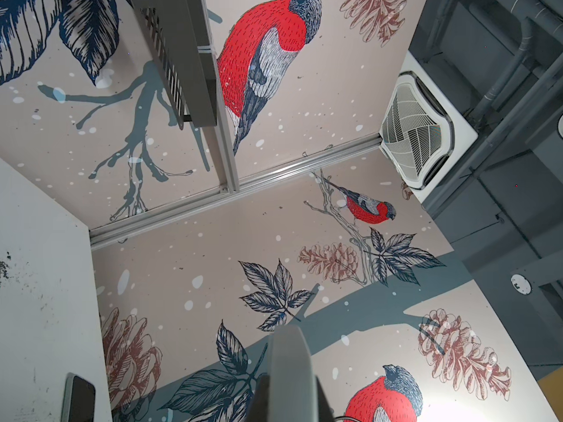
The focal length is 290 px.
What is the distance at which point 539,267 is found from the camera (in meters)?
1.968

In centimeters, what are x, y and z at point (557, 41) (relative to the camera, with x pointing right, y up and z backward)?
(144.3, 82.7, -153.2)

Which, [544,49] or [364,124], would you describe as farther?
[544,49]

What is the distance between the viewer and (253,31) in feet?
1.917

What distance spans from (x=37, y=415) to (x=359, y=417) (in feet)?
1.992

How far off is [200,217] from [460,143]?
2008 millimetres

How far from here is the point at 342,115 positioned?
0.885 m

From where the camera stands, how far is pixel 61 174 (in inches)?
26.15

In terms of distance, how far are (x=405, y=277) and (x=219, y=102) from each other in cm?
62.8

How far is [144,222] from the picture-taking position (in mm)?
872

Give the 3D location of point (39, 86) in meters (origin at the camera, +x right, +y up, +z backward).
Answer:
(-0.411, 0.198, -0.511)

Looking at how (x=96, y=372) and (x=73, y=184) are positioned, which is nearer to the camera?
(x=96, y=372)

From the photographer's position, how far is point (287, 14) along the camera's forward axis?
58.6 cm

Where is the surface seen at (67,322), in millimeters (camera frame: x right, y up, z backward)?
(-420, -206, -579)

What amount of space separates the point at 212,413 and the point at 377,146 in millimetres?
885

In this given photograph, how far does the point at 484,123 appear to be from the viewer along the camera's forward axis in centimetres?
209.6

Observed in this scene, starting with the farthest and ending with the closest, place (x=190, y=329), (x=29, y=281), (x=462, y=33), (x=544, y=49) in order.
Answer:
(x=462, y=33), (x=544, y=49), (x=190, y=329), (x=29, y=281)

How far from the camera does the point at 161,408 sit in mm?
675

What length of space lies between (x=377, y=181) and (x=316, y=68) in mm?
400

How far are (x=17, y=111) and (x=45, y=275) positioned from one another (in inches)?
11.06

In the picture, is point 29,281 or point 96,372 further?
point 96,372

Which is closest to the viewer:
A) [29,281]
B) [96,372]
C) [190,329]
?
[29,281]

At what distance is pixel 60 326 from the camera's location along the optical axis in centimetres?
55.7
